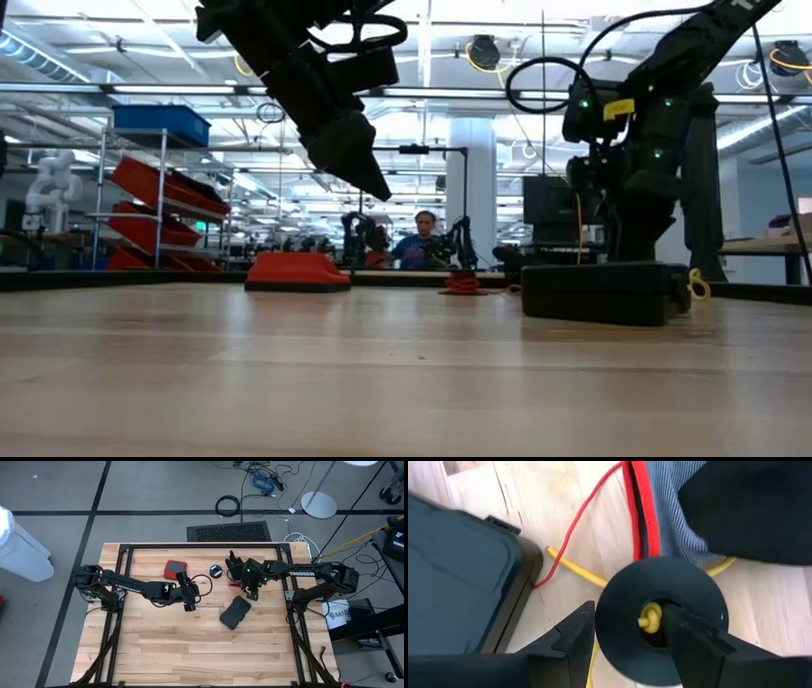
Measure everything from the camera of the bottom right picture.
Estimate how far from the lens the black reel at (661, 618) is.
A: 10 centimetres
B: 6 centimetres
A
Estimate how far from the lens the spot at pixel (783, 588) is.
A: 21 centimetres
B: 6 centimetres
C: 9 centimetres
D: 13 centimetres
D
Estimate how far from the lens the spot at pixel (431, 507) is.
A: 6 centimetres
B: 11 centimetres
B
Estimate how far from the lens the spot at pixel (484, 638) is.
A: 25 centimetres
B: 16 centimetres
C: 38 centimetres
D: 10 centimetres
D
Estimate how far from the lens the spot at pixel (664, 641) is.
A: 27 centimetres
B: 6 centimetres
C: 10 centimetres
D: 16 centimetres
C
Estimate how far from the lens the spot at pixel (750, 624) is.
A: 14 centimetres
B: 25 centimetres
A
